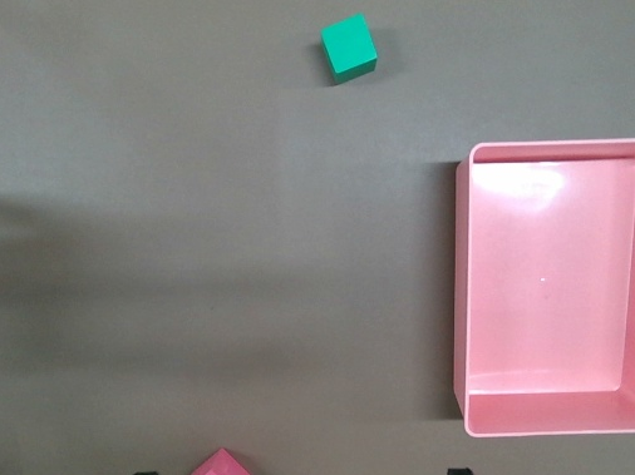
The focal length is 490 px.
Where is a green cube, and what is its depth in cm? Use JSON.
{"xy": [349, 46], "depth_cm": 52.5}
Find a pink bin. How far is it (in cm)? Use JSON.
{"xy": [577, 232], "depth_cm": 60.5}
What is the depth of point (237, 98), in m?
0.581
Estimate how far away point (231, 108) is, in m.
0.584
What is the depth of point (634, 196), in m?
0.596
